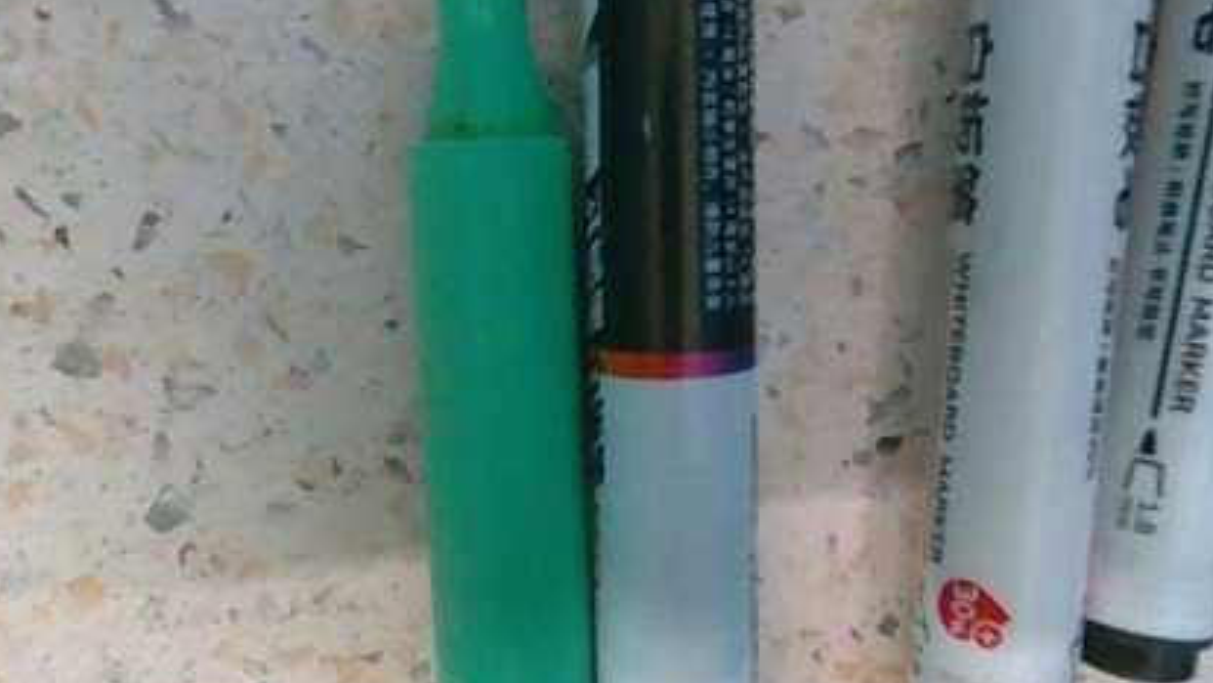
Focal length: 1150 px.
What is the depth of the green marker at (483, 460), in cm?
10.9
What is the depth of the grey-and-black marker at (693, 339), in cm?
10.3
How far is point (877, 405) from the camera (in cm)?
12.1
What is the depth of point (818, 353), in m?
0.119
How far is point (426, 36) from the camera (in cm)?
10.8
